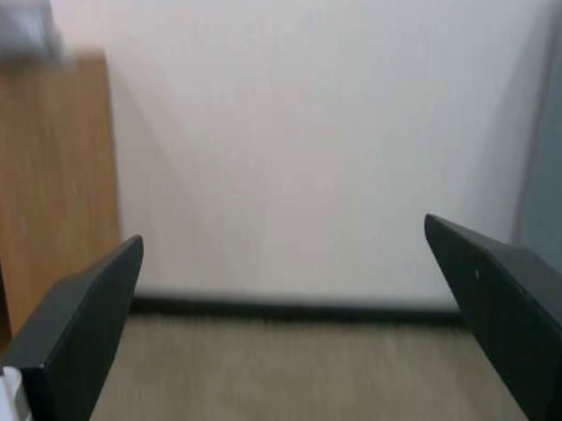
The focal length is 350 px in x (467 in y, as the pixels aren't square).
pixel (71, 127) distance from viewpoint (cm) = 53
measured depth of pixel (186, 361) (cm) = 71
pixel (202, 120) observed depth (cm) = 70
line length pixel (71, 127) to pixel (44, 145) (cm) = 8
depth at pixel (219, 206) (cm) = 75
real distance pixel (186, 361) to pixel (541, 226) (cm) = 71
distance from camera to pixel (541, 226) (cm) = 67
